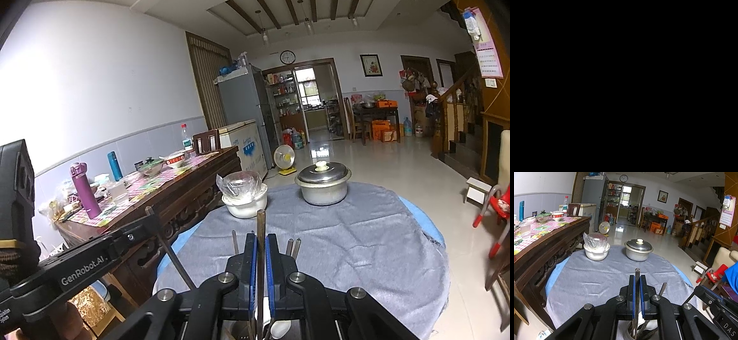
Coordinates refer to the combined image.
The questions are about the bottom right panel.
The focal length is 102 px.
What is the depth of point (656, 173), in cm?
351.0
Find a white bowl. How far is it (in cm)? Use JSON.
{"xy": [596, 252], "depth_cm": 59.8}
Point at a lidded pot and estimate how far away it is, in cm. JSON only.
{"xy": [638, 250], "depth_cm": 70.4}
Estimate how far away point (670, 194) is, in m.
4.311
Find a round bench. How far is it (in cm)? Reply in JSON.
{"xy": [602, 280], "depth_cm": 50.1}
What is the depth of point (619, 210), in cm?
484.7
